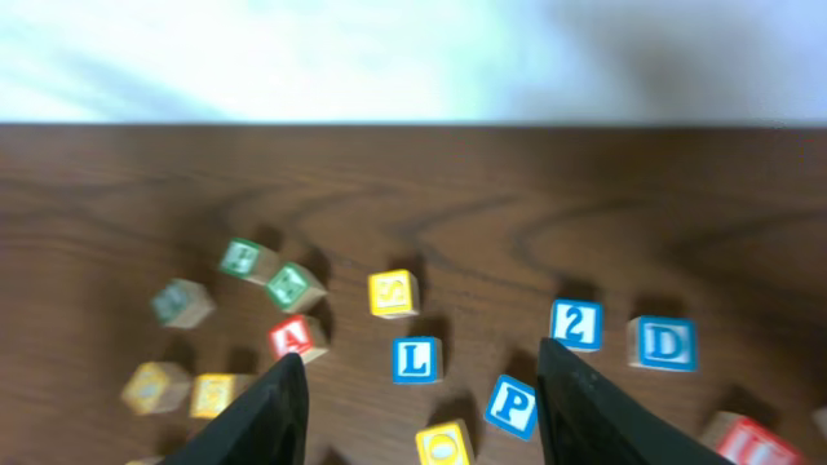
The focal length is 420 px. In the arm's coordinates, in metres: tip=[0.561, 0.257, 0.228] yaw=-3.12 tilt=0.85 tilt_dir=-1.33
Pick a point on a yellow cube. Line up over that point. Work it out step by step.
Yellow cube: at (443, 444)
Going straight down, the gripper lands at: (487, 398)
Error right in the image ≈ -0.028 m
Error up in the image ≈ -0.027 m
Image right, in the arm's axes = (cos(yaw), sin(yaw)) = (cos(-3.12), sin(-3.12)) = (-1.000, -0.022)
Image up, in the arm's axes = (-sin(yaw), cos(yaw)) = (0.022, -1.000)
Move = error right · image right + error up · image up = -0.028 · (-1.000, -0.022) + (-0.027) · (0.022, -1.000) = (0.027, 0.028) m
New position = tip + move = (0.561, 0.257) + (0.027, 0.028) = (0.588, 0.285) m
Distance to move = √(0.027² + 0.028²) = 0.039 m
Lined up already (within 0.02 m)? 0.039 ≥ 0.02, so no
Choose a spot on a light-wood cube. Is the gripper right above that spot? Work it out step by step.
Light-wood cube: at (251, 262)
Going straight down, the gripper lands at: (487, 398)
Error right in the image ≈ -0.185 m
Error up in the image ≈ 0.104 m
Image right, in the arm's axes = (cos(yaw), sin(yaw)) = (cos(-3.12), sin(-3.12)) = (-1.000, -0.022)
Image up, in the arm's axes = (-sin(yaw), cos(yaw)) = (0.022, -1.000)
Move = error right · image right + error up · image up = -0.185 · (-1.000, -0.022) + 0.104 · (0.022, -1.000) = (0.187, -0.100) m
New position = tip + move = (0.561, 0.257) + (0.187, -0.100) = (0.748, 0.157) m
Distance to move = √(0.187² + (-0.100)²) = 0.212 m
Lined up (within 0.02 m)? 0.212 ≥ 0.02, so no
